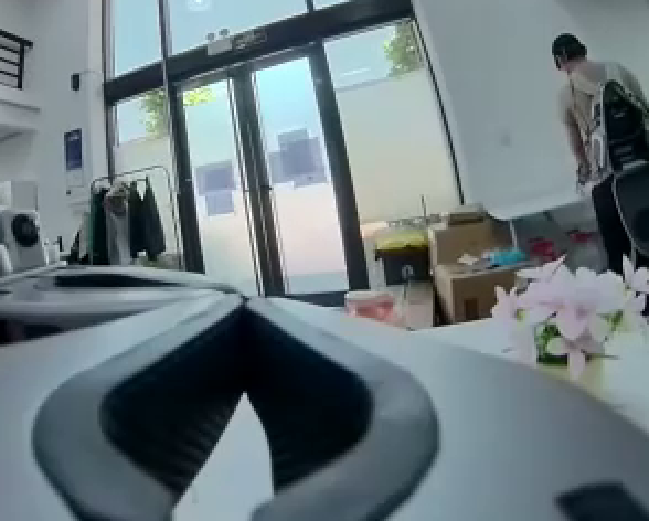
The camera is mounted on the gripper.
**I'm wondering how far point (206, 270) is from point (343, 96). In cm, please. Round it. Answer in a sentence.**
It's about 217 centimetres.

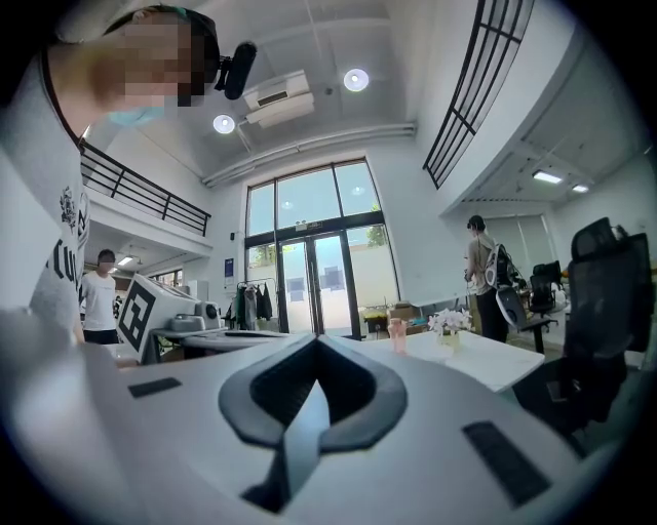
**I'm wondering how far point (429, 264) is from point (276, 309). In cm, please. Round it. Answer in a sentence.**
It's about 332 centimetres.

